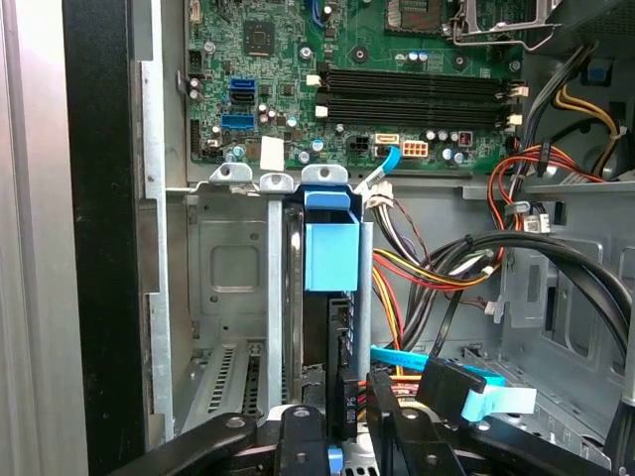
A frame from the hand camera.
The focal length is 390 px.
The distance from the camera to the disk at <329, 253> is 15 centimeters.
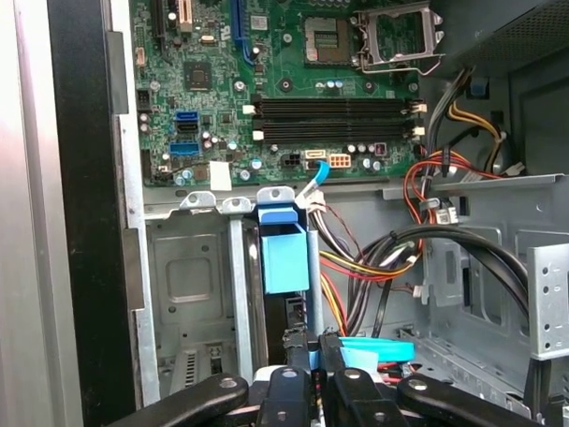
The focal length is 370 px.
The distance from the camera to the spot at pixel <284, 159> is 30 centimeters.
